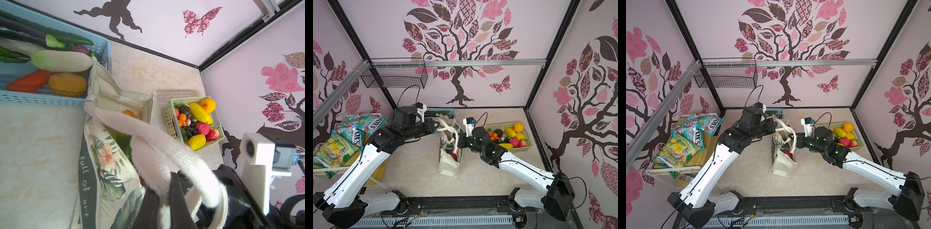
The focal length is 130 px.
What's the distance from my viewpoint to the white radish near (61,60) (cm)? No need to be exact. 34cm
What's the distance from my viewpoint to the spot at (245,120) (cm)? No need to be exact. 65cm
What's the distance from my viewpoint to the blue basket near (35,98) (cm)? No need to be exact. 31cm
What's the distance from my viewpoint to the pale green basket near (171,104) (cm)? No need to be exact. 49cm
What's the distance from my viewpoint to the spot at (287,74) (cm)? No need to be exact. 51cm
What's the distance from my viewpoint to the spot at (198,128) (cm)? No need to be exact. 58cm
Determine the distance from the white radish near (61,60) to the pale green basket near (171,104). [cm] No need to be exact. 35cm
